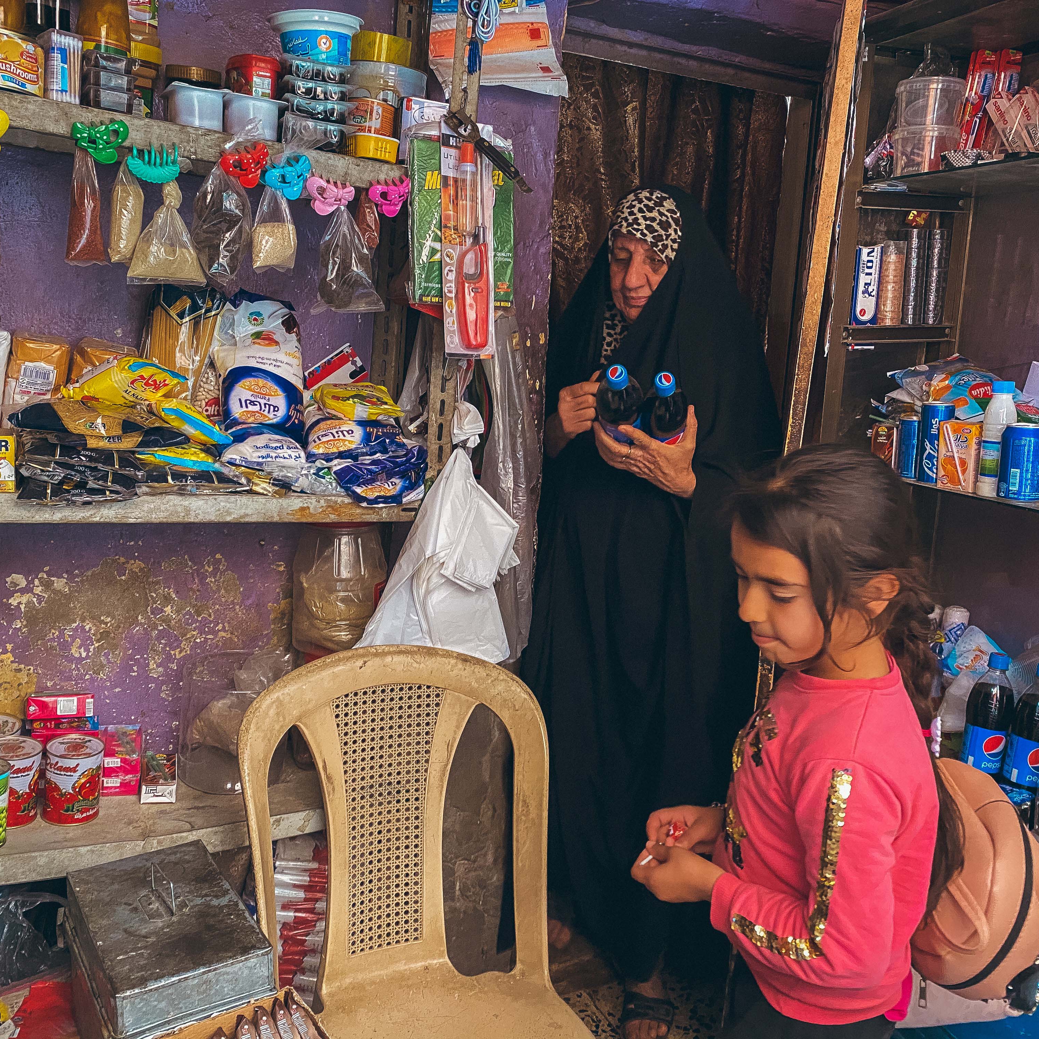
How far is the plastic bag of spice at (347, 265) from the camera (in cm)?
164.6
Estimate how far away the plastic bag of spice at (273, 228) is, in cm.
156.6
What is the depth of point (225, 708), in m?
1.920
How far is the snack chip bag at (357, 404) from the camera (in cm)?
176.2
